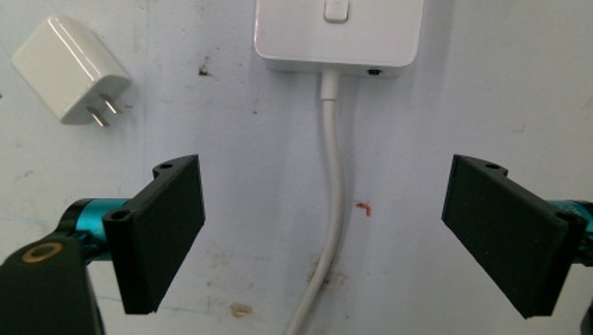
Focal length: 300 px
Between point (165, 90) and point (399, 39), the one that lies farther from the camera is point (165, 90).
The small white charger plug at (72, 71) and point (333, 289) sit about 21.1 cm from each other.
Measured from the camera, point (333, 289) is 20.2 cm away.
The small white charger plug at (72, 71) sits 17.8 cm from the camera.
From where the picture was taken, point (560, 169) is about 17.8 cm away.
Point (583, 150) lies at a distance from point (399, 39) of about 12.9 cm.
